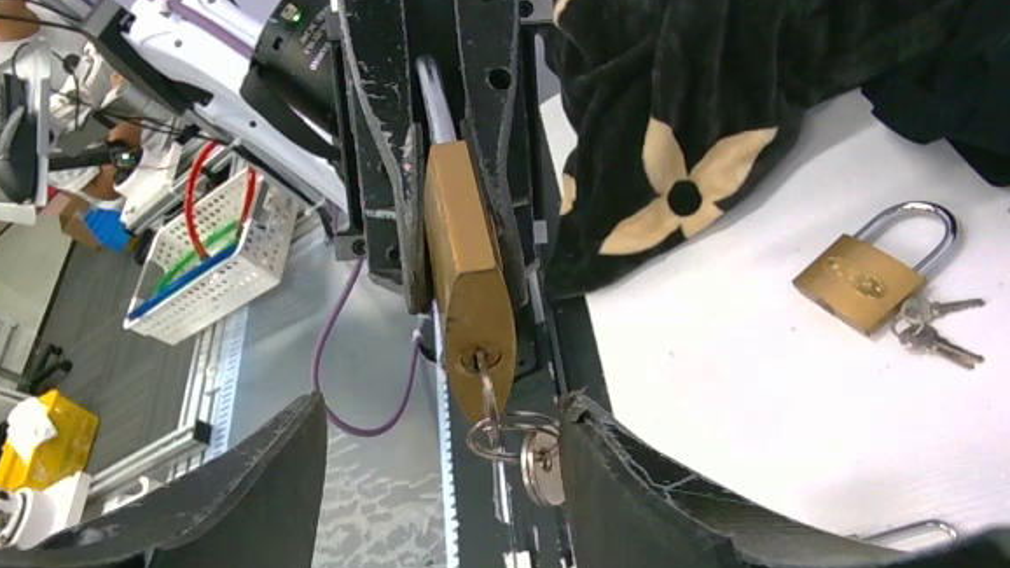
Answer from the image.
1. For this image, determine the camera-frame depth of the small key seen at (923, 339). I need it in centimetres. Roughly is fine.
43 cm.
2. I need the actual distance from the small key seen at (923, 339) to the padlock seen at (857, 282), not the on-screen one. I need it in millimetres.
56 mm.
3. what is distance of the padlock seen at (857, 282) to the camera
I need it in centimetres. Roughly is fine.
46 cm.
